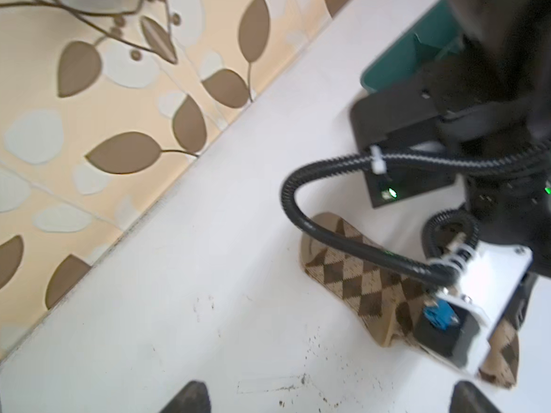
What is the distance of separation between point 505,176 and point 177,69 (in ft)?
1.880

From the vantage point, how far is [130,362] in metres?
0.469

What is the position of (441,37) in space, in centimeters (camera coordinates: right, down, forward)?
(25.4, -24.0, 44.8)

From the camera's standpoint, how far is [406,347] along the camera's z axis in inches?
11.77

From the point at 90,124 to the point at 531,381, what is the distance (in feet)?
2.198

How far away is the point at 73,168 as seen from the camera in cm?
58.4

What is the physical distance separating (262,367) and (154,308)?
8.31 inches

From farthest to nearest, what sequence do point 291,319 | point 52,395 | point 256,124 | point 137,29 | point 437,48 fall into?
point 256,124
point 137,29
point 52,395
point 437,48
point 291,319

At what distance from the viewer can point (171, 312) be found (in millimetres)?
480

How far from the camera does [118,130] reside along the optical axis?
598 millimetres

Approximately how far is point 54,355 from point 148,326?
0.179 meters

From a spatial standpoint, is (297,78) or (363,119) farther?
(297,78)

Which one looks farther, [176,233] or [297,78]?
[297,78]

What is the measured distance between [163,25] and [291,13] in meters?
0.268

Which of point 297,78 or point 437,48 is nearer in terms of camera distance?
point 437,48

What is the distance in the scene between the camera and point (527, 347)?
248 mm

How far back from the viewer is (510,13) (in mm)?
131

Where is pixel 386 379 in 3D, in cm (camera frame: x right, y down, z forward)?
(11.2, 16.3, 29.4)

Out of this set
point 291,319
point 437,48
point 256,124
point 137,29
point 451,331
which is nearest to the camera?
point 451,331

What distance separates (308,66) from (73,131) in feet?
1.394

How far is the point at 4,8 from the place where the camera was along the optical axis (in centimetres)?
47.3

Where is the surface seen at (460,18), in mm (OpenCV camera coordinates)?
(110, -104, 174)

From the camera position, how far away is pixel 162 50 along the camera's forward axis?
0.586m
